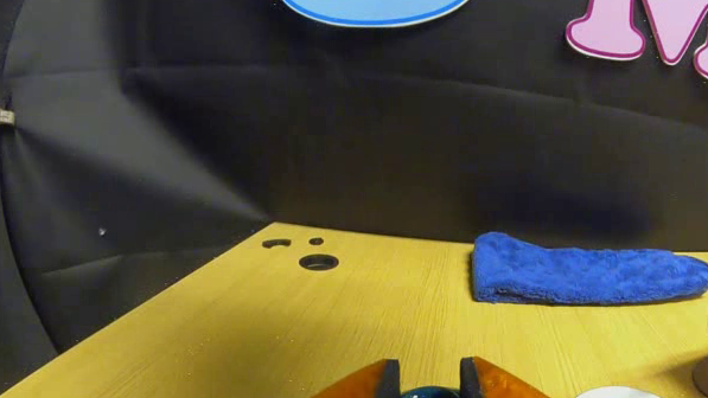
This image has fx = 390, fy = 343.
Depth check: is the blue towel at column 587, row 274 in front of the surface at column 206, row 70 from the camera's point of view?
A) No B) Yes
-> B) Yes
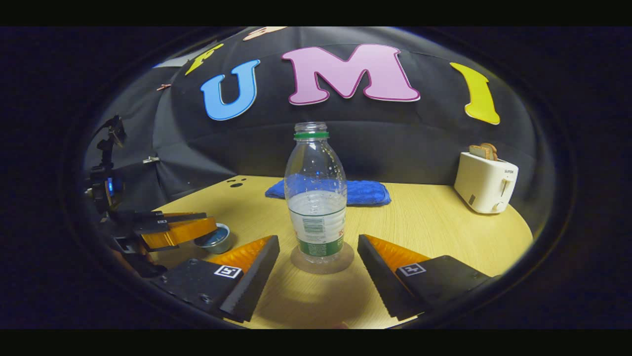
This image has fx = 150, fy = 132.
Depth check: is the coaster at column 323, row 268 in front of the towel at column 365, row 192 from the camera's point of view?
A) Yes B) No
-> A) Yes
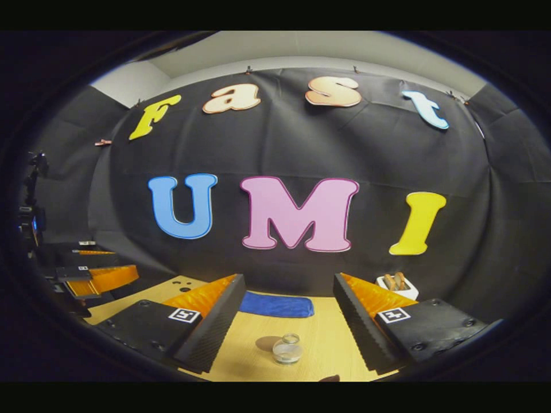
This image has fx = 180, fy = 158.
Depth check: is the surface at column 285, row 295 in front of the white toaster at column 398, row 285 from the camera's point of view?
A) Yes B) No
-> B) No
